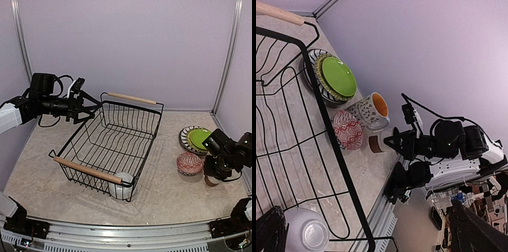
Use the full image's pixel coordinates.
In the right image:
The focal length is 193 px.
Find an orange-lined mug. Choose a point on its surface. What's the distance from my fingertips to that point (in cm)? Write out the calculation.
Where the fingertips would meet: at (366, 217), depth ≈ 9.4 cm
Orange-lined mug: at (372, 109), depth ≈ 56.8 cm
Ahead = object depth - fingertip depth = 56.8 - 9.4 = 47.4 cm
Right of the fingertips ≈ 2.2 cm
Down from the fingertips ≈ -8.7 cm
Distance = √(ahead² + right² + down²) = √(47.4² + 2.2² + (-8.7)²) = 48.2 cm
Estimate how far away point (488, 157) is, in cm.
48.8
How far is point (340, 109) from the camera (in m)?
0.63
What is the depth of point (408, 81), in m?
0.76
